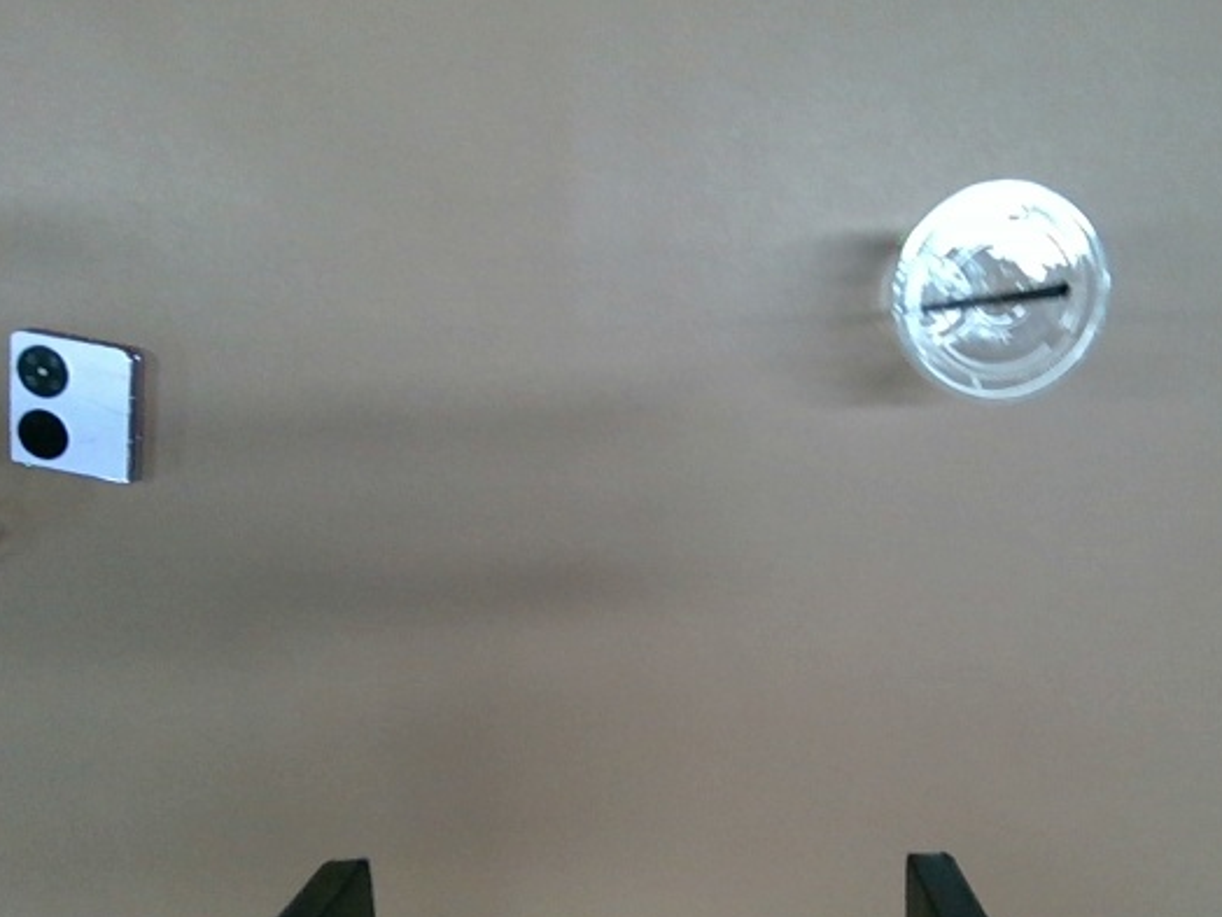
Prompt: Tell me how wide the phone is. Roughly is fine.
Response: It measures about 8 cm.

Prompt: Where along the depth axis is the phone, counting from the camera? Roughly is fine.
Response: It's roughly 56 cm from the lens.

